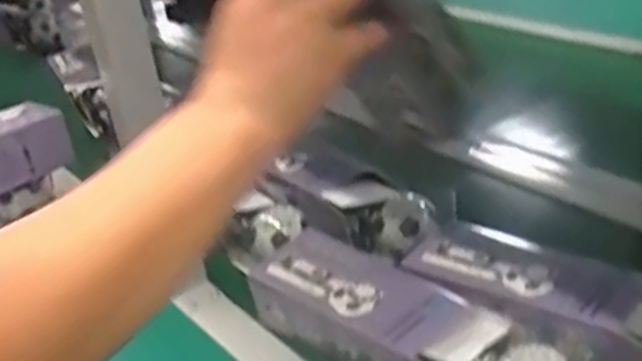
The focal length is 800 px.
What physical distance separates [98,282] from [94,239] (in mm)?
24

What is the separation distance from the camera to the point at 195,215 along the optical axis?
1.573ft

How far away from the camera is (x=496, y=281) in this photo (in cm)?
63.8

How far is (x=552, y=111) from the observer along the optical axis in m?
1.21

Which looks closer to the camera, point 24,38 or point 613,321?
point 613,321

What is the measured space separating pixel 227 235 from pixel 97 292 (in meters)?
0.39

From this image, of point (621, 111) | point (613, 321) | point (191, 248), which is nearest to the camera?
point (191, 248)

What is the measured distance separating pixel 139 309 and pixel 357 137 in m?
0.52

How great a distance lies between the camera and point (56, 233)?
433 millimetres

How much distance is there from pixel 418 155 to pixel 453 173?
7.2cm

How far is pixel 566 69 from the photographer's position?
1186 mm

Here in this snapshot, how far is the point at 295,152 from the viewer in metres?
0.90

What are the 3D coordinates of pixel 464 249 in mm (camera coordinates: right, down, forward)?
(123, 59, 679)

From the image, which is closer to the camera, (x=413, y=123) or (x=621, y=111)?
(x=413, y=123)

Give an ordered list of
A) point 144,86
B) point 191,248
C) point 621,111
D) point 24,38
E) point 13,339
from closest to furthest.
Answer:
point 13,339
point 191,248
point 144,86
point 621,111
point 24,38

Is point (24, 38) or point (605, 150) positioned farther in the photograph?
point (24, 38)

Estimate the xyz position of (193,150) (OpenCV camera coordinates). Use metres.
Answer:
(-0.075, -0.018, 0.475)

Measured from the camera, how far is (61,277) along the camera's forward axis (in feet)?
1.42

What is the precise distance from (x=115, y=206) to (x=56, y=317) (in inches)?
2.66

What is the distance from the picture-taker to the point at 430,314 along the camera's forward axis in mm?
606

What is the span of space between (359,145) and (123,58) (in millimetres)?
311

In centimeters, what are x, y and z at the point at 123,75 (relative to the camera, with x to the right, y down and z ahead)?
(-18.7, -9.9, 77.7)

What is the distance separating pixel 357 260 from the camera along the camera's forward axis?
2.363 ft
